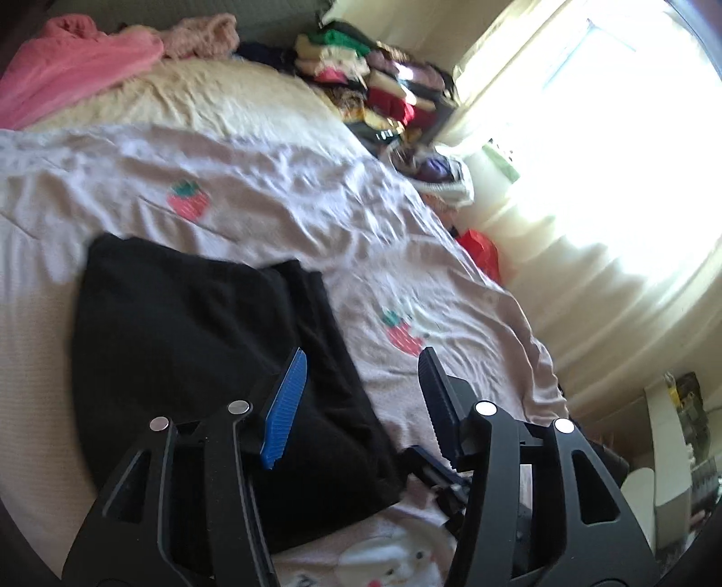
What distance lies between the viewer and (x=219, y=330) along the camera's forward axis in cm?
16.5

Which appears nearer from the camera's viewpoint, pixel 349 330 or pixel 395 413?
pixel 395 413

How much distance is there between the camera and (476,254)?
1403 mm

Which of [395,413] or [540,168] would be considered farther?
[540,168]

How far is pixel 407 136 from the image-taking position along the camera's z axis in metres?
1.596

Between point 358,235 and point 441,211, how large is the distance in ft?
3.848

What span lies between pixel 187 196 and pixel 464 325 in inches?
16.20

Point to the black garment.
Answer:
[190,352]

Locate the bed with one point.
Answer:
(280, 181)

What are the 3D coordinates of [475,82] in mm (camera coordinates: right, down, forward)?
(760, -1352, 1350)

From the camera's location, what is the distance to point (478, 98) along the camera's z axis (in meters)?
1.323

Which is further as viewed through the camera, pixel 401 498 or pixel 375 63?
pixel 375 63

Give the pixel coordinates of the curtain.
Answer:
[609,253]

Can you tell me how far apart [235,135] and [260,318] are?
462 millimetres

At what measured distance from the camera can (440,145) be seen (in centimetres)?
151.8

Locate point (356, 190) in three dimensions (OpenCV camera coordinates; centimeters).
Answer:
(-0.7, -17.8, 48.9)

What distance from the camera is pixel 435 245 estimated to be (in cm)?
45.2

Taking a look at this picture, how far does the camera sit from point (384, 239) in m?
0.423

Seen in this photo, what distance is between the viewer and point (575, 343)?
1.134 m

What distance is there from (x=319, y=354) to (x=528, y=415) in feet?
1.168
